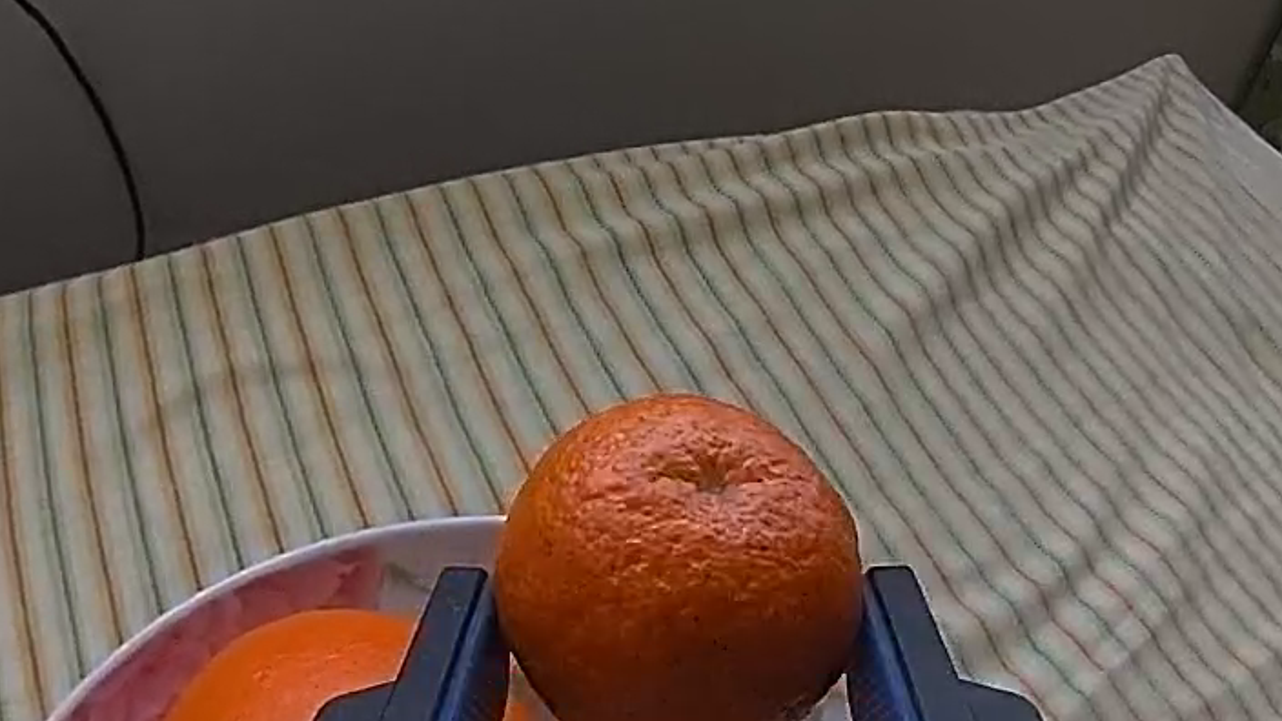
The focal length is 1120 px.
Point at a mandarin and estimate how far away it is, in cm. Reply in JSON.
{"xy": [674, 550], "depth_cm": 10.1}
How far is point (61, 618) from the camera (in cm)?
19.4
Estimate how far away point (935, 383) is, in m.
0.284
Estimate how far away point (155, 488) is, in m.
0.219
